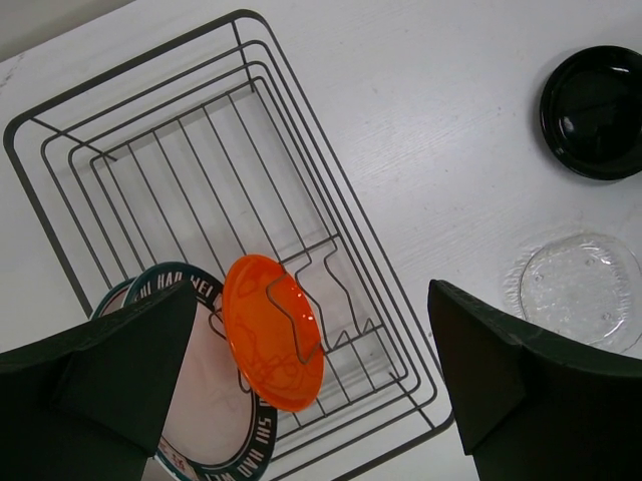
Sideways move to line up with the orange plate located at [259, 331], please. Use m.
left by 0.050
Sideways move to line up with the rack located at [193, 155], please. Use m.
left by 0.141
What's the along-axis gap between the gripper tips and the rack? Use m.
0.277
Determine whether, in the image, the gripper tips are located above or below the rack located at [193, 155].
below
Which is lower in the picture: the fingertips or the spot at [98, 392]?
the spot at [98, 392]
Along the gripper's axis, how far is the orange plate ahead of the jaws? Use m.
0.076
